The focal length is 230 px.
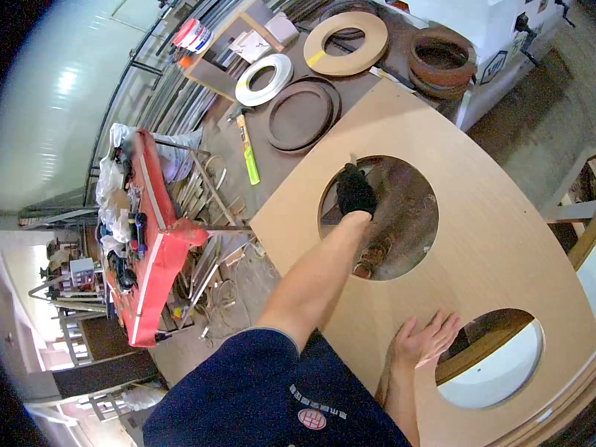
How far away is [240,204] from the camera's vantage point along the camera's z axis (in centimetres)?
167.5

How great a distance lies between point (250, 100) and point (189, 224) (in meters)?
0.655

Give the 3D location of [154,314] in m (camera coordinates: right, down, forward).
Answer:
(-1.076, 0.655, 1.358)

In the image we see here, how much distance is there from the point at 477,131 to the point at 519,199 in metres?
0.712

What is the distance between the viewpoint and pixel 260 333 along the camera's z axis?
0.267m

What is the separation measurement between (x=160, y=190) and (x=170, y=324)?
4.855 feet

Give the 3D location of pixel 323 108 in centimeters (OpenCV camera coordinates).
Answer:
(6.6, -33.1, 59.9)

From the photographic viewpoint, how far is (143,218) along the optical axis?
0.976 metres

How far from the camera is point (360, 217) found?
0.427 meters

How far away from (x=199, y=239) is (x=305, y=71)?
944 mm

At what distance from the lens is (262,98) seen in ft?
2.275

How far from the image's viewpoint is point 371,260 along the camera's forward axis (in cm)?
124.7

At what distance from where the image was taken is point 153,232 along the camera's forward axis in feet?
3.190

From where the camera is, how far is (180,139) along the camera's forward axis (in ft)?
6.396

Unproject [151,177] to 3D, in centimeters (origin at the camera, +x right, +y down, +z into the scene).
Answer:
(-84.6, -26.0, 110.8)

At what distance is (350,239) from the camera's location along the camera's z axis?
394 mm

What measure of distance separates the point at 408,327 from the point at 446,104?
66.4cm
